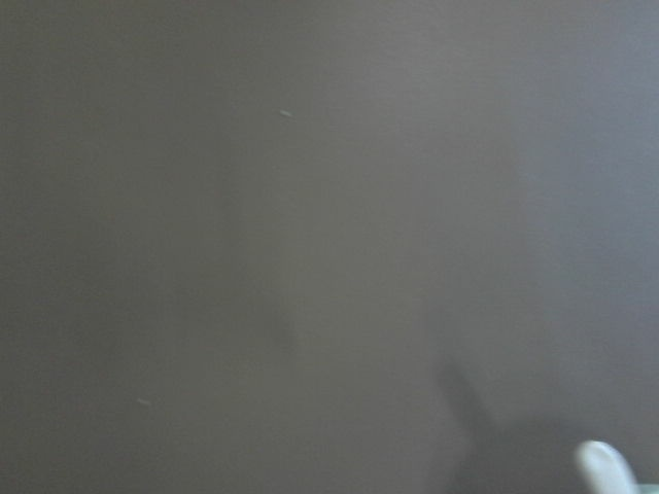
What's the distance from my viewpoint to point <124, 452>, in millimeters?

Around 233 millimeters.

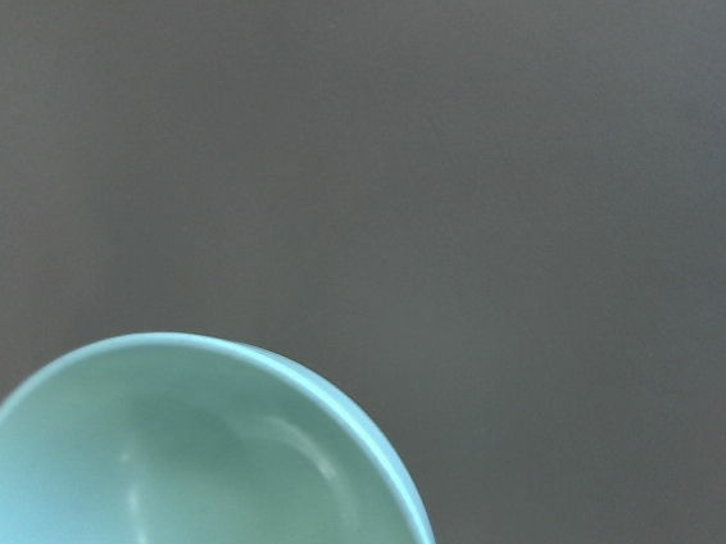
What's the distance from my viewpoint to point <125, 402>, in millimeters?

Around 196 millimeters.

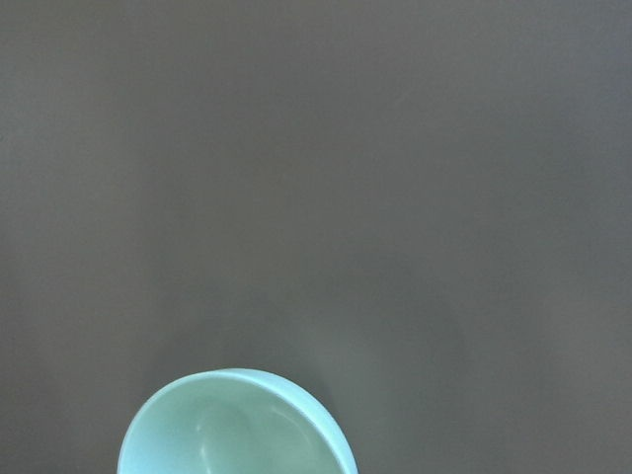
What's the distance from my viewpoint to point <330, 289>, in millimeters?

Around 270 millimeters.

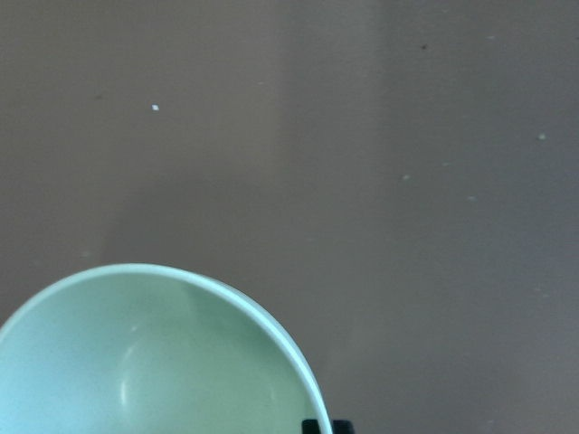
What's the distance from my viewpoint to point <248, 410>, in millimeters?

Around 200 millimeters.

